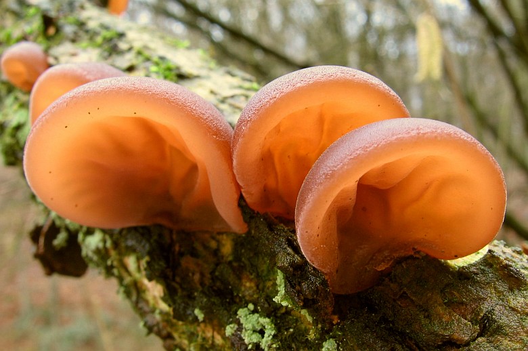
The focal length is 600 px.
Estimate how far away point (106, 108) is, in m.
0.11
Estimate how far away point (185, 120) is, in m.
0.11
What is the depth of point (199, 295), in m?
0.13
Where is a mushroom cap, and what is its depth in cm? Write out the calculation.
Pixel: (135, 158)
Edge pixels: (28, 137), (233, 174)
Span in the image = sqrt((233 - 28)**2 + (174 - 137)**2) = 208 px
Real span ~ 4.4 cm
Distance from the camera = focal length * real span / span in the image = 600 * 4.4 / 208 = 12.7 cm
